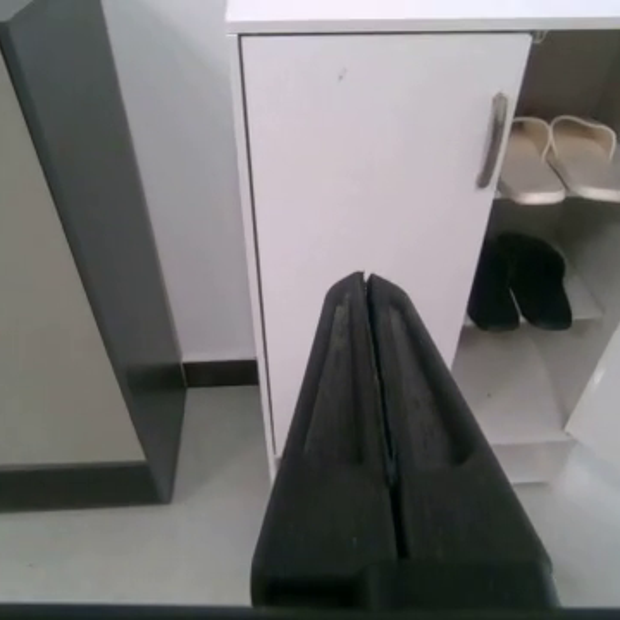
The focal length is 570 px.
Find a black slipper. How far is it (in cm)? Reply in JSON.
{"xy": [538, 267], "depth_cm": 86.5}
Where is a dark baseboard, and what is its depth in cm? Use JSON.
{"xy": [221, 372], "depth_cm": 116.8}
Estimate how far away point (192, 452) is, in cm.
108.0
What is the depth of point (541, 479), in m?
1.02
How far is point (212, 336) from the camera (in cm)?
110.9
